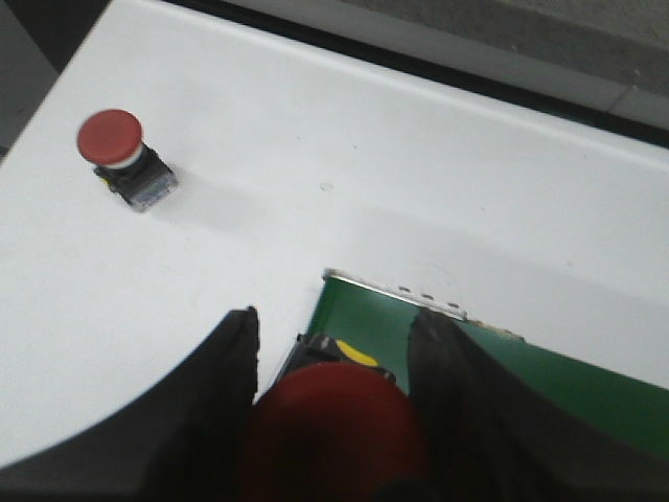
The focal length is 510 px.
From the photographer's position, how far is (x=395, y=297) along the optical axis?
280 millimetres

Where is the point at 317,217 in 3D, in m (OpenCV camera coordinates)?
(-0.013, -0.008, 0.371)

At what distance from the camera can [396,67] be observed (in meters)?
0.418

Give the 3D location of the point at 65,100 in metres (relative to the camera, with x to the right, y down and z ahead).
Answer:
(-0.210, -0.098, 0.401)

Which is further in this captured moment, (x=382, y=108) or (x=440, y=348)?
(x=382, y=108)

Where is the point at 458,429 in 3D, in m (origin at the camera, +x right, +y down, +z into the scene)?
(0.022, 0.036, 0.091)

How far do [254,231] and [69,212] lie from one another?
132 millimetres

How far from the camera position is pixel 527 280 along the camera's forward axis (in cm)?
35.6

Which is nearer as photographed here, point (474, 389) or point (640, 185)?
point (474, 389)

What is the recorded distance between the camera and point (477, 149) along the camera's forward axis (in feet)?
1.289

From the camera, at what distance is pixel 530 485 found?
67 millimetres

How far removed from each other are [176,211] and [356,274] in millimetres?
138

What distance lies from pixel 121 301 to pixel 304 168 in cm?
15.7

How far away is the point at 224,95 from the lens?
0.405 meters

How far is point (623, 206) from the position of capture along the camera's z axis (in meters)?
0.378

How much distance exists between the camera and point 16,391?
32.4 cm

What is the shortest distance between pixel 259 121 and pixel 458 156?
155 mm

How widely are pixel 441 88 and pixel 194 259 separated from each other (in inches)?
9.19

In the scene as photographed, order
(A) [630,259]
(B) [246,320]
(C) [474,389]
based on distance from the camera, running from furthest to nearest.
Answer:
(A) [630,259]
(B) [246,320]
(C) [474,389]

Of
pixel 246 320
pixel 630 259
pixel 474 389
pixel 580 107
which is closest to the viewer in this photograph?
pixel 474 389

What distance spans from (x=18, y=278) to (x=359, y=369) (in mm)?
327

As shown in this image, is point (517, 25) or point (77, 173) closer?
point (517, 25)

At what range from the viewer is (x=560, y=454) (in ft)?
0.218
